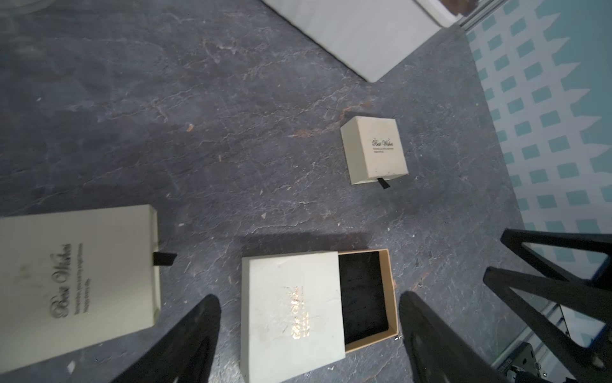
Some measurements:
the black-lined drawer at (362, 295) range from camera: 245 millimeters
camera depth of the spot at (123, 155): 185 millimeters
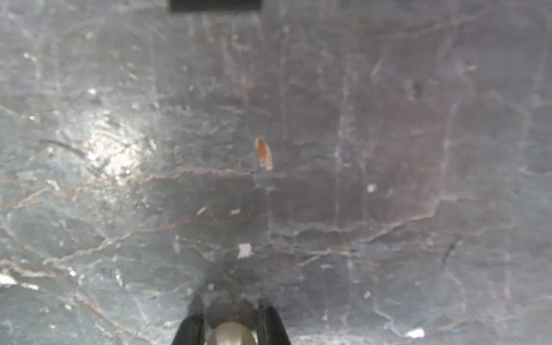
the spot at (48, 37) range from camera: 60 millimeters
camera depth of the spot at (179, 313): 97 millimeters
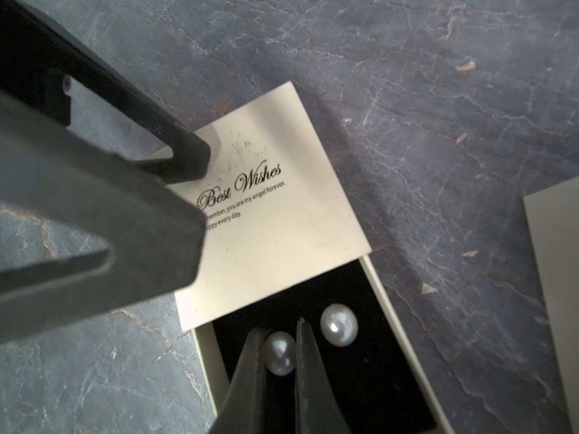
the spot at (396, 47) range from camera: 145 millimeters
camera depth of the spot at (304, 38): 158 millimeters
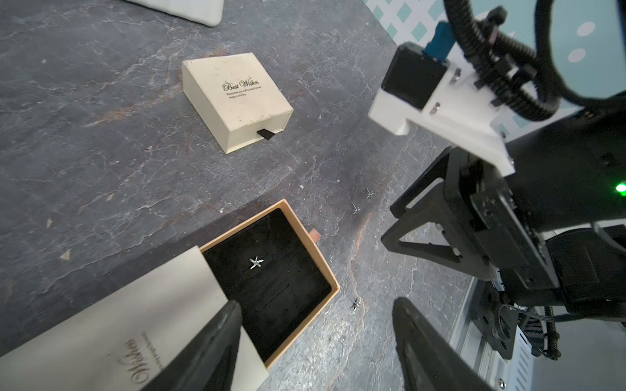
the closed cream box at (236, 98) range from camera: 211 millimeters
camera depth of the spot at (443, 112): 132 millimeters
